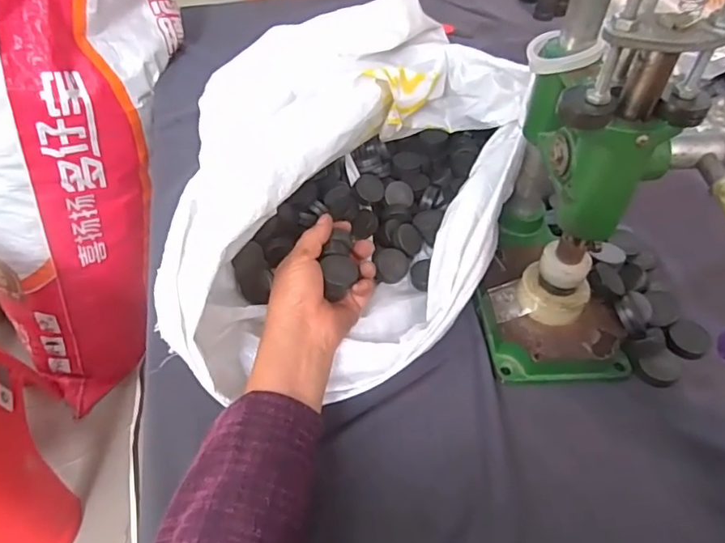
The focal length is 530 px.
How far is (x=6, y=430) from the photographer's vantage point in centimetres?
73.1

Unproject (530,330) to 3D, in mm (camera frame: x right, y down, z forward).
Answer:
(144, 49, 466)

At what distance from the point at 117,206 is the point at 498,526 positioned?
70.4cm

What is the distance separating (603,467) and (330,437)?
211 millimetres

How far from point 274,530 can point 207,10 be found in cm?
88.9

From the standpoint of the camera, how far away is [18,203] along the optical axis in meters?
0.75

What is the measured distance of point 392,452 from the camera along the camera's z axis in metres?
0.43

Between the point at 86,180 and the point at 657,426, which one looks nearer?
the point at 657,426

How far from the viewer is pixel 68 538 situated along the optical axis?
843mm

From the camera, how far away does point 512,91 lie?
0.54 meters

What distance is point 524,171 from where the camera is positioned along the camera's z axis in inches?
19.95

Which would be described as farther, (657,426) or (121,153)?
(121,153)

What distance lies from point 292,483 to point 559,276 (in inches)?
10.32

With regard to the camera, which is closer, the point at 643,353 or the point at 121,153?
the point at 643,353

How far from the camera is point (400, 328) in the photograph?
48.4 cm

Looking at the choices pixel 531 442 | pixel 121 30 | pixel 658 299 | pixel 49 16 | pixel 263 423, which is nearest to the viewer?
pixel 263 423

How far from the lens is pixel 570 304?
456 millimetres

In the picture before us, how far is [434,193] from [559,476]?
0.957 ft

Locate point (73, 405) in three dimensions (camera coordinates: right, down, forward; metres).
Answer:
(-0.524, 0.239, 0.976)

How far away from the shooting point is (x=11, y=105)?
0.66 m

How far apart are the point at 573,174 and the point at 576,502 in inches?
9.47

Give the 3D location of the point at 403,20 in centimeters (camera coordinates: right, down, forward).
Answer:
(5.1, -32.0, 65.4)

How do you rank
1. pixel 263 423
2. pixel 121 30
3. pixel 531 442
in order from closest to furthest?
pixel 263 423 < pixel 531 442 < pixel 121 30
